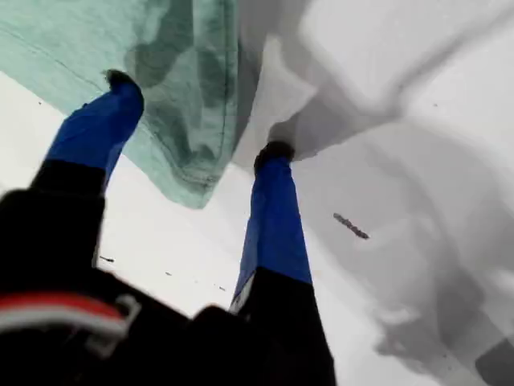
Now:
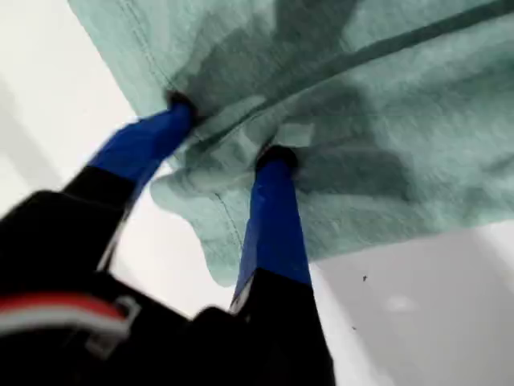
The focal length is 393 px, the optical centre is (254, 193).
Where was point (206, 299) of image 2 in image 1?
[124, 245]
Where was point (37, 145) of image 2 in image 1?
out of view
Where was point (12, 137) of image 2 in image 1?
out of view
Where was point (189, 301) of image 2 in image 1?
[116, 255]
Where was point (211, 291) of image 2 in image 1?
[120, 233]
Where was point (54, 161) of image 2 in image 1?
out of view
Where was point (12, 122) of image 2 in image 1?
out of view
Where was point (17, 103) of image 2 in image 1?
out of view
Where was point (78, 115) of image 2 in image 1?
out of view
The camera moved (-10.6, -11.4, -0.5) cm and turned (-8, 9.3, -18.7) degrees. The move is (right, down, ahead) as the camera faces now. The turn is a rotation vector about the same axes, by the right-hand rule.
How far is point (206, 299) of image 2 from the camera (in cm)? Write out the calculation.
In image 1: (124, 245)
Lens distortion: small
Corrected for the turn = (124, 245) rotated by (8, -9.3, 18.7) degrees = (48, 134)
Disparity in y = 134 − 299 = -165 px
Pixels from centre = 134 − 193 = -59 px
Depth = (focal length × move down − pixels from centre × move ahead) ÷ disparity = (393 × (-11.4) − (-59) × (-0.5)) ÷ (-165) = (-4480.2 − 29.5) ÷ (-165) = -4509.7 ÷ (-165) = 27.3 cm
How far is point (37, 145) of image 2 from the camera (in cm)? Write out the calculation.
In image 1: out of view, so can't triangulate
Depth by eye ≈ 26.5 cm
